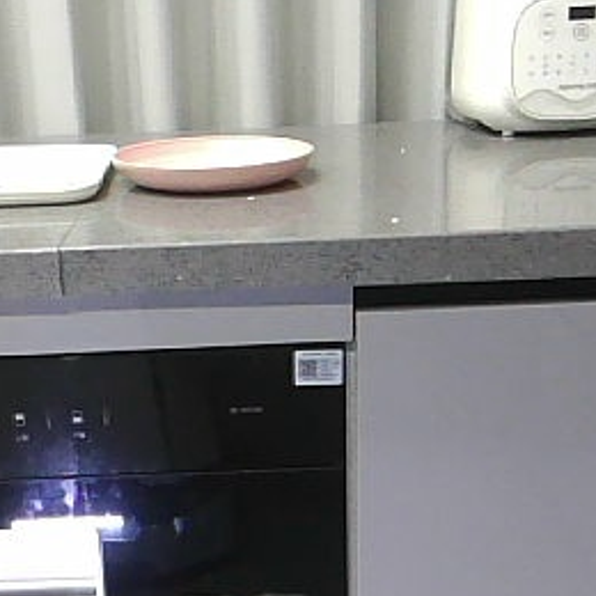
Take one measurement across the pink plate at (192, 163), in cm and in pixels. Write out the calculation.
True span ≈ 19.4 cm
Opposite edges: (113, 163), (306, 163)
Span in pixels = 306 - 113 = 193 px
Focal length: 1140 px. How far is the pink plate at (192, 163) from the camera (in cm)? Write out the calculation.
Depth = focal length × true span / span in pixels = 1140 × 19.4 / 193 = 114.6 cm
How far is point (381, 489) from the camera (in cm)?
97.3
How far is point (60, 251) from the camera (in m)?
0.88
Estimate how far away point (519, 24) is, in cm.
124.4
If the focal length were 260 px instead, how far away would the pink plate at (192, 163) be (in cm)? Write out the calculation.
Depth = focal length × true span / span in pixels = 260 × 19.4 / 193 = 26.1 cm
